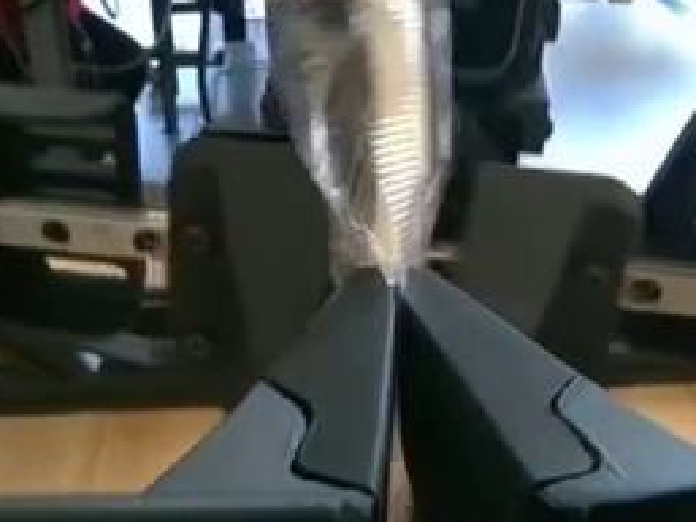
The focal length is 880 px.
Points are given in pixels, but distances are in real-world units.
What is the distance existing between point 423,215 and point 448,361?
36mm

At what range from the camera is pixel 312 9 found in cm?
11.5

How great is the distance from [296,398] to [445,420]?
18 millimetres

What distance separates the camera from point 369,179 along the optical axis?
114 mm

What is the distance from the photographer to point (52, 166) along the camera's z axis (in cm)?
17.7

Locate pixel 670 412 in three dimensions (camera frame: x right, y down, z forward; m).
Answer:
(0.144, 0.067, 0.409)

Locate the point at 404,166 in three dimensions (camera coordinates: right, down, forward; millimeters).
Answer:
(7, -13, 114)

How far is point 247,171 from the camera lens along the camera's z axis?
6.35 inches

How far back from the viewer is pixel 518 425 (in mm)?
69

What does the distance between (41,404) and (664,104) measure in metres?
2.48

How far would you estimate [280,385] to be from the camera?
0.243 feet

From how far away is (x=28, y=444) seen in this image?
401 millimetres

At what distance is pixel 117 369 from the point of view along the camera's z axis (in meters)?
0.41

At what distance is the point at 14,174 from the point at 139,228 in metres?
0.03

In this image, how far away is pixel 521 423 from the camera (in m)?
0.07

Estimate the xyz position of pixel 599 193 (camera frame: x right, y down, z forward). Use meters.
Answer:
(0.046, -0.013, 0.161)
